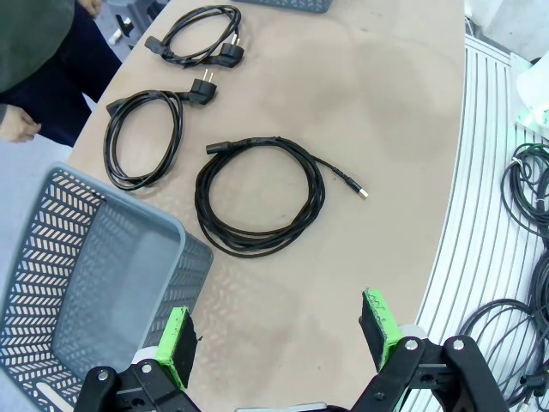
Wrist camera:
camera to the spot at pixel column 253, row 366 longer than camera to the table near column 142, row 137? no
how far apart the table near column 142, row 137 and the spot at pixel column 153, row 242 Straight line: 16.9 cm.
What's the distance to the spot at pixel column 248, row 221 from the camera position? 40.2 cm or so.
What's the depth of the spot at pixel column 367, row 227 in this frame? I'd say 38.6 cm.
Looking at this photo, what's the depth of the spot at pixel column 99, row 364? It's 36.9 cm away.
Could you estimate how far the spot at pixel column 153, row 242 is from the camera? 40.4 cm or so.
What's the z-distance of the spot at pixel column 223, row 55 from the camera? About 44.1 cm from the camera.
